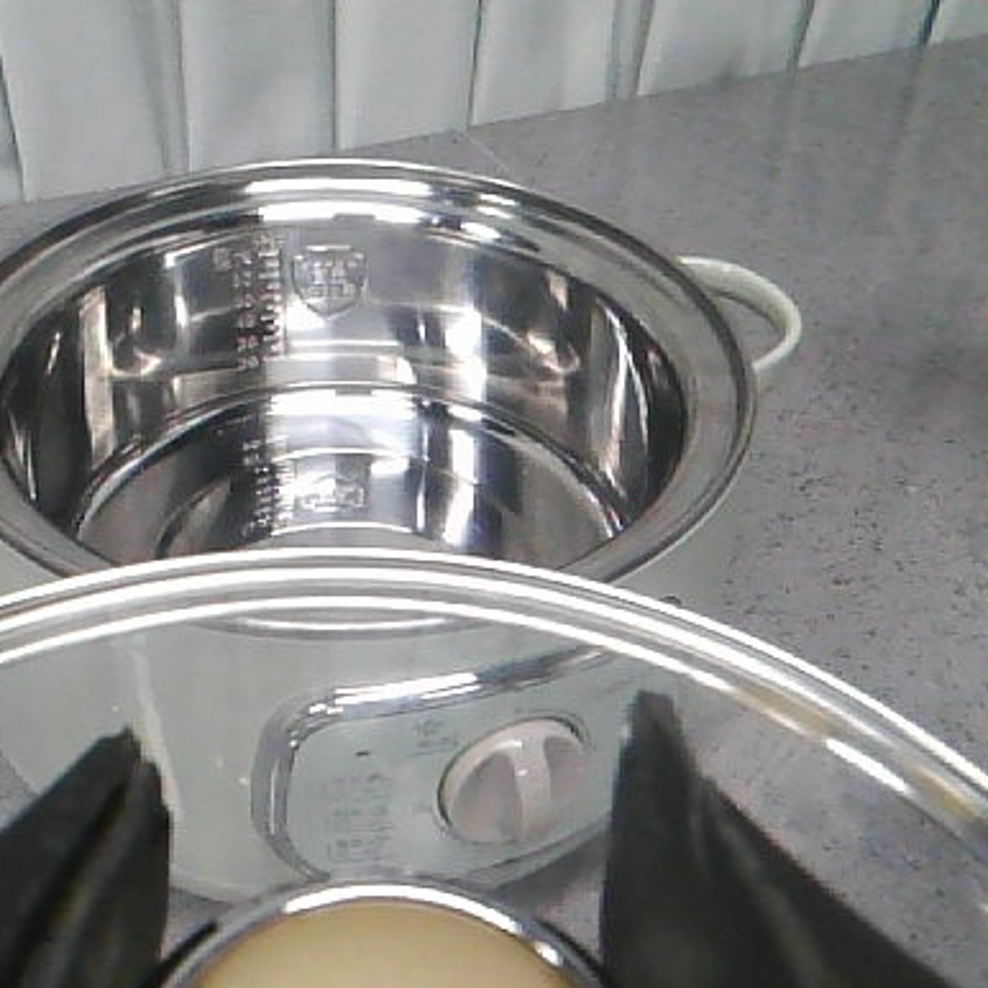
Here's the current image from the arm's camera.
Width-wise, the knob comes in at 4 cm.
The picture puts the knob at a depth of 31 cm.
